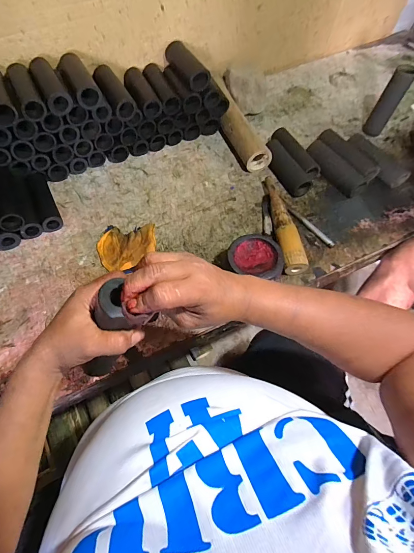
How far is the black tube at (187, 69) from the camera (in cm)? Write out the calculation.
Endpoints: (167, 45), (206, 88)
True span ≈ 16.0 cm
Span in the image = √((206 − 167)² + (88 − 45)²) = 58 px
Focal length ≈ 300 px
Distance from the camera = focal length × true span / span in the image = 300 × 16.0 / 58 = 82.8 cm
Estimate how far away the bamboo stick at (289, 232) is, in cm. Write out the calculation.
Endpoints: (270, 178), (296, 275)
True span ≈ 24.6 cm
Span in the image = √((296 − 270)² + (275 − 178)²) = 100 px
Distance from the camera = focal length × true span / span in the image = 300 × 24.6 / 100 = 73.8 cm
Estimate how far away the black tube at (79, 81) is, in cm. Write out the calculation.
Endpoints: (62, 55), (96, 108)
True span ≈ 15.7 cm
Span in the image = √((96 − 62)² + (108 − 55)²) = 63 px
Distance from the camera = focal length × true span / span in the image = 300 × 15.7 / 63 = 74.8 cm
